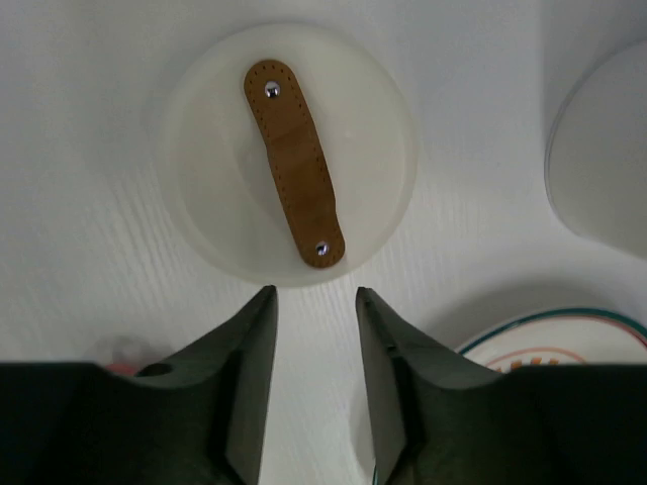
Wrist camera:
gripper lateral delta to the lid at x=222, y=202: 4.4cm to the left
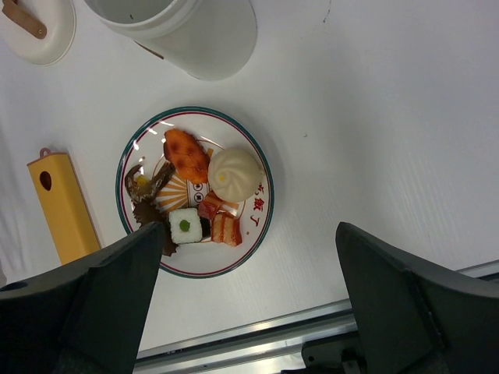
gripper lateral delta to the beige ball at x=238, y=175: 1.3cm to the left
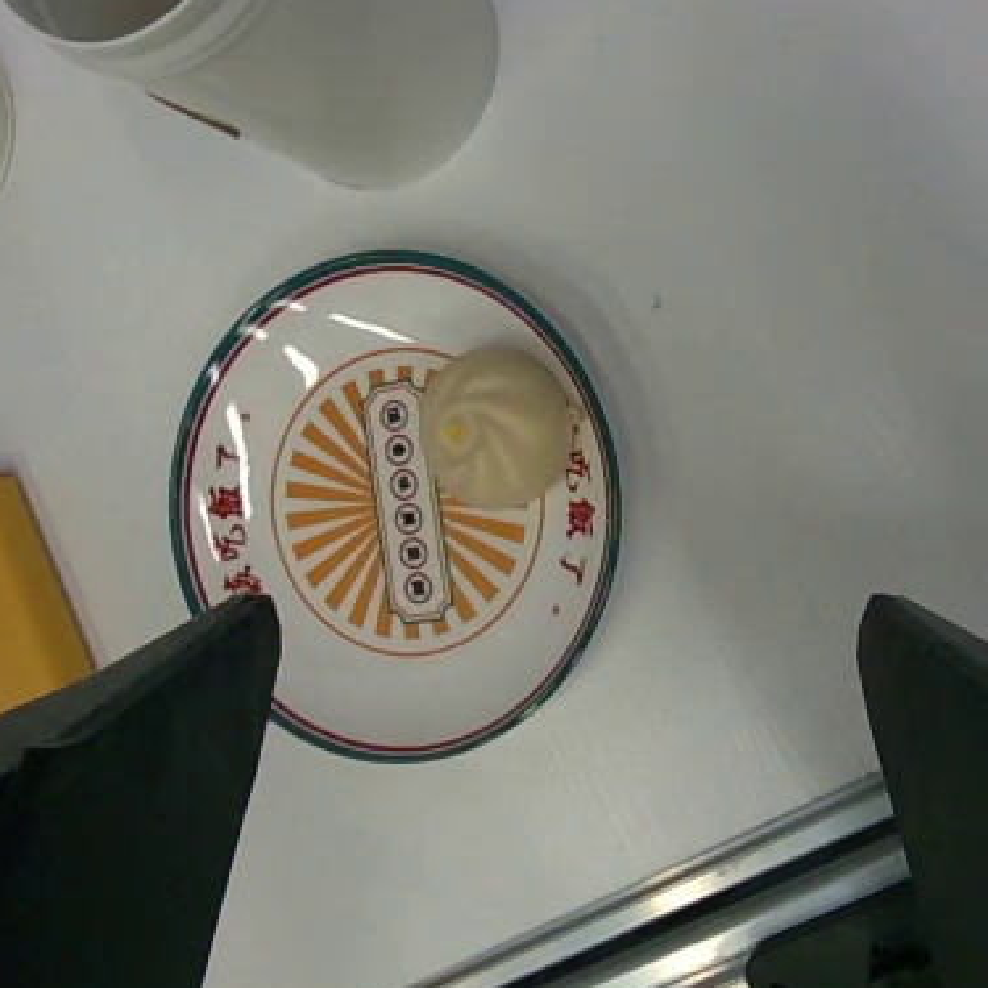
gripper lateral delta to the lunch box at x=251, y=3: 8.9cm to the left
